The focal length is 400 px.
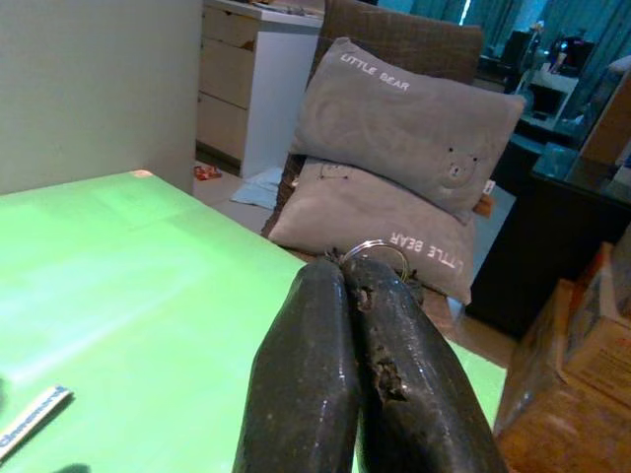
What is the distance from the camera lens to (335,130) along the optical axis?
81.7 centimetres

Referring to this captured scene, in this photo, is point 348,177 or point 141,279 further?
point 348,177

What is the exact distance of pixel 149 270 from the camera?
1.481 ft

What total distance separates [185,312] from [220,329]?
42 millimetres

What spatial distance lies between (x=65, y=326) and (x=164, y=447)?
156 mm

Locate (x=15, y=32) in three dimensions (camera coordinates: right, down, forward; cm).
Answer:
(-34.1, -23.0, 45.5)

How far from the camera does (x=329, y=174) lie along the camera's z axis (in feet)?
2.73

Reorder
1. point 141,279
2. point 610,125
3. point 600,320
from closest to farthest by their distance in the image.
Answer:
point 141,279 → point 600,320 → point 610,125

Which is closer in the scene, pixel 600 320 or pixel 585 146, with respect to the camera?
pixel 600 320

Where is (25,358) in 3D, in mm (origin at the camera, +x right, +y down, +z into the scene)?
(-237, 102, 326)

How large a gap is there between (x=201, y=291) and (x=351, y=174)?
0.47 metres

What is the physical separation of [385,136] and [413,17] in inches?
11.31

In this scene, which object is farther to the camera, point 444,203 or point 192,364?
point 444,203

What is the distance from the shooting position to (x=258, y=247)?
53.4 cm

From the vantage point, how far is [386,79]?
0.81 m

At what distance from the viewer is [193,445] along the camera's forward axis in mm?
293

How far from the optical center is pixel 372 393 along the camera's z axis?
6.1 centimetres

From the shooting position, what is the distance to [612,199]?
950 mm

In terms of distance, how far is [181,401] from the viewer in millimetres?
321

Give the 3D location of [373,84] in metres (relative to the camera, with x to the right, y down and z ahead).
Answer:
(0.118, -0.302, 0.806)

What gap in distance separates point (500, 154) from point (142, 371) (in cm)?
74.1

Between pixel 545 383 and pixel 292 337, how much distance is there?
2.970ft

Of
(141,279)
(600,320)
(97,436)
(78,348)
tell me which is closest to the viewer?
(97,436)
